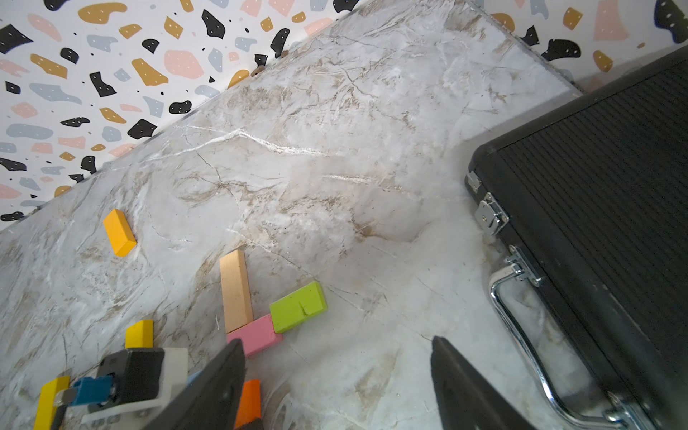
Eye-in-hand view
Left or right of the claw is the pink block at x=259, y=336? Left.
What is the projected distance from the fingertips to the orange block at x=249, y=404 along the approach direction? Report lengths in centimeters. 7.3 centimeters.
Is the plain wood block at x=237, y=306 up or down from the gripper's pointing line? Down.
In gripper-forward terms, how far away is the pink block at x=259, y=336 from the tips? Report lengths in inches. 4.6 inches.
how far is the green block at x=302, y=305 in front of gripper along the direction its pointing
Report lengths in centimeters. 13.1 centimeters.
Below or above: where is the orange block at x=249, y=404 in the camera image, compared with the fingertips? Below.
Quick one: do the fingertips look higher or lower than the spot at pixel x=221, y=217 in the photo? Lower.
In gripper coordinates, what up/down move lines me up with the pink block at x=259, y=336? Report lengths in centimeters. Down 14.3 centimeters.
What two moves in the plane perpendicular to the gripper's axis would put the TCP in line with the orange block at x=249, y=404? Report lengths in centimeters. Left 9.0 centimeters and down 17.8 centimeters.
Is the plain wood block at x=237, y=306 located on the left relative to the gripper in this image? Yes.
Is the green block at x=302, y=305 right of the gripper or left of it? Left.
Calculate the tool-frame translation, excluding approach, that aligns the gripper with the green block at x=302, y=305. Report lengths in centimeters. Left 4.2 centimeters and down 11.2 centimeters.
